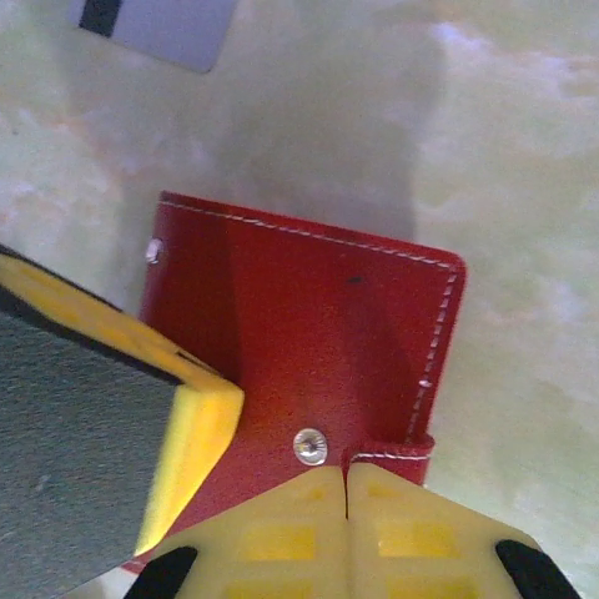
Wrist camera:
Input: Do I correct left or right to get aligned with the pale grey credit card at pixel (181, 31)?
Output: left
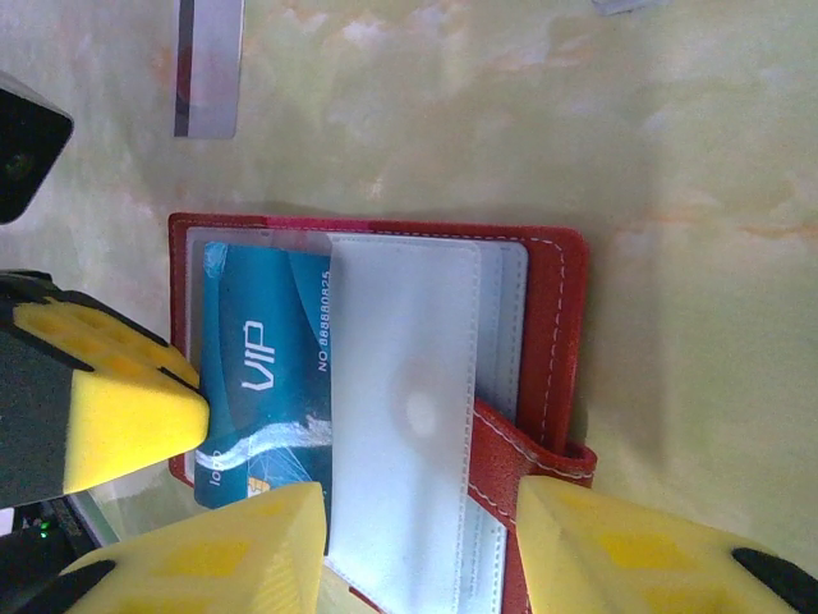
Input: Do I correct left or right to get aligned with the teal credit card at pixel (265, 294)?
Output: left
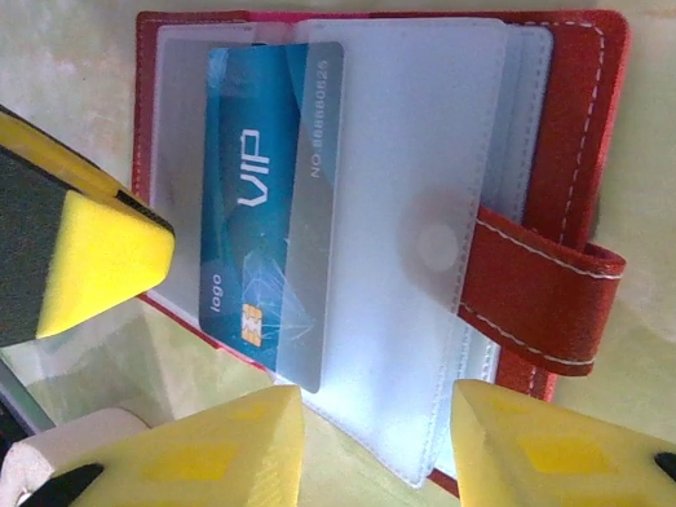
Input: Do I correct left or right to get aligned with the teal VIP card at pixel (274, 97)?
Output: left
